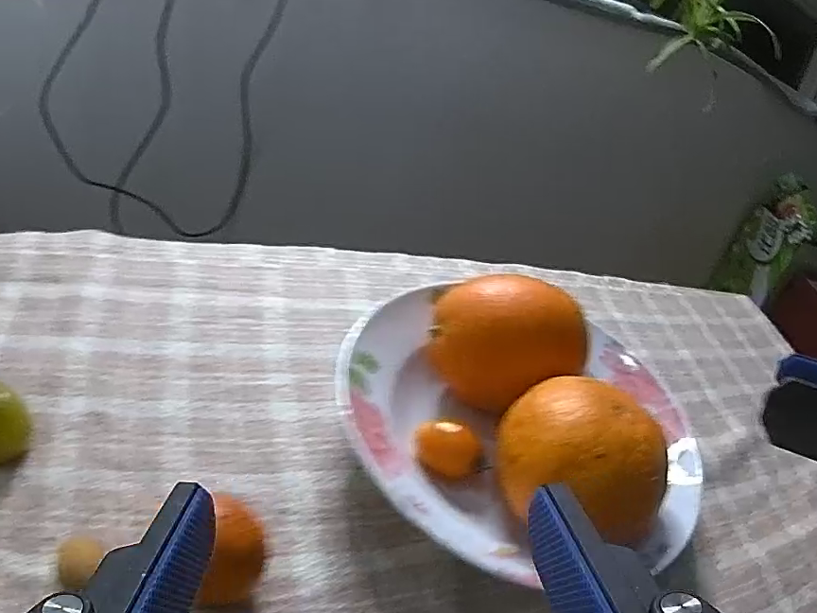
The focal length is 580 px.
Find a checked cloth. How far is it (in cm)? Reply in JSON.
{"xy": [100, 318], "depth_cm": 27.4}
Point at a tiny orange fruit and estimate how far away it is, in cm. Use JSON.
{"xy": [447, 447], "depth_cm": 23.7}
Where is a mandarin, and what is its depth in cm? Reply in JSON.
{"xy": [237, 550], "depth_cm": 17.2}
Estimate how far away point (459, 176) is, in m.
0.670
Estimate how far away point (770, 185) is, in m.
0.791
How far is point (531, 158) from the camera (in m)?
0.673
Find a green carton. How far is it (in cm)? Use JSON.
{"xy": [776, 233], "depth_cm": 77.2}
